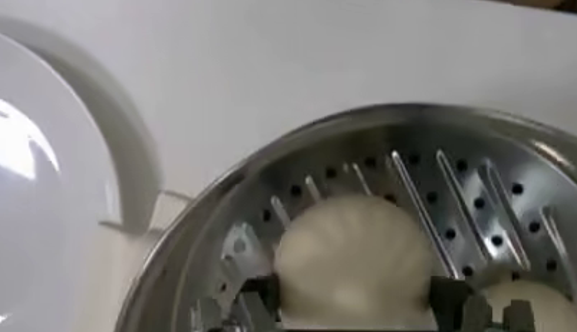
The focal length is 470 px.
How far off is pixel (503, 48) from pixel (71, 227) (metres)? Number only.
0.413
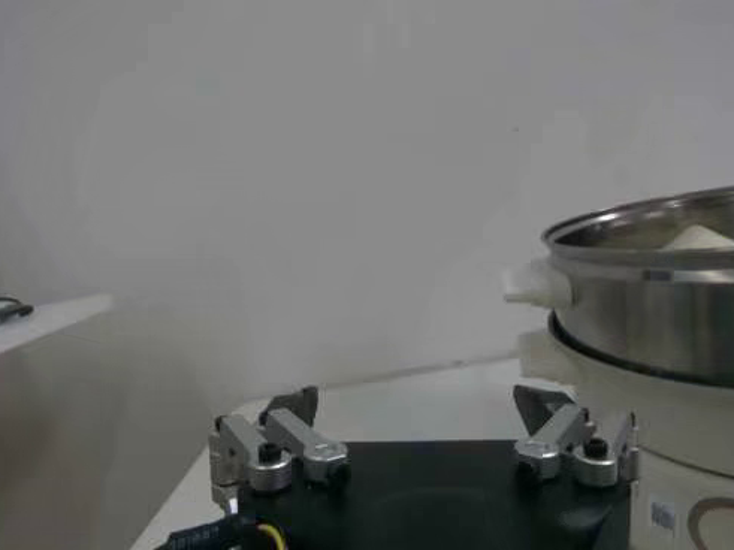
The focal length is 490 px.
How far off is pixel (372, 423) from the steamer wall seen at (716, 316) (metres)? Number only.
0.435
